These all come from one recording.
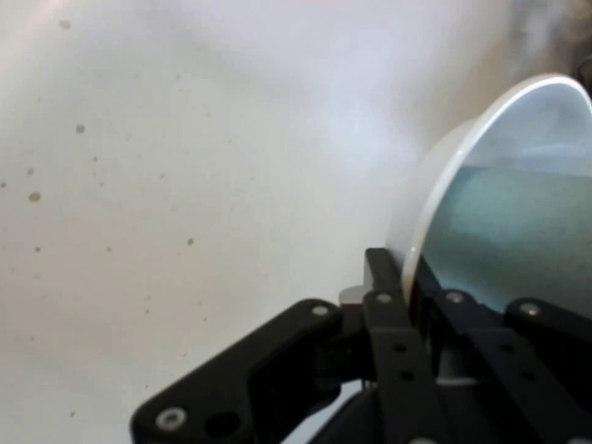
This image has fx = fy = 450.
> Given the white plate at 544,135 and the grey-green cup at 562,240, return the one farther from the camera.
white plate
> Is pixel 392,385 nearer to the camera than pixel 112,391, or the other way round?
pixel 392,385
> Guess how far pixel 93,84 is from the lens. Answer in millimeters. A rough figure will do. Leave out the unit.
150
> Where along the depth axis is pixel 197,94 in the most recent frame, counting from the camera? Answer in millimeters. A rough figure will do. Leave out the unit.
173
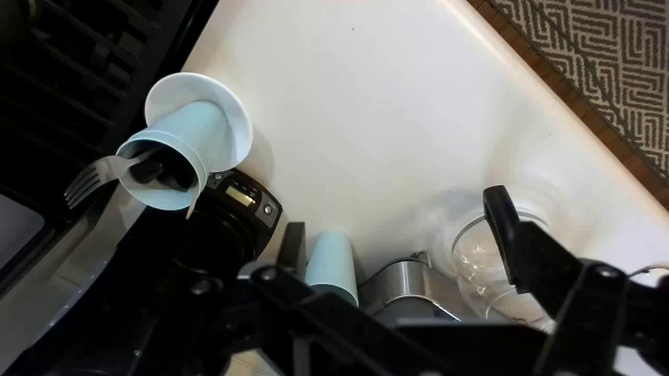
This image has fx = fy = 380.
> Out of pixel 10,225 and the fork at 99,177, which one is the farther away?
pixel 10,225
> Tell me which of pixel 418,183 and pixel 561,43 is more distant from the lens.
pixel 561,43
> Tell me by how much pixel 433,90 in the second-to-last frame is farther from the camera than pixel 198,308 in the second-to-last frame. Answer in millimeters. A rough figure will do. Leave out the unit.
67
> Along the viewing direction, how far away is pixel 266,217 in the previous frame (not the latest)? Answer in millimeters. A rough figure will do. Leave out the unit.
207
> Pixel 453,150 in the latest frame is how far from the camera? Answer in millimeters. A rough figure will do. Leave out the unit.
514
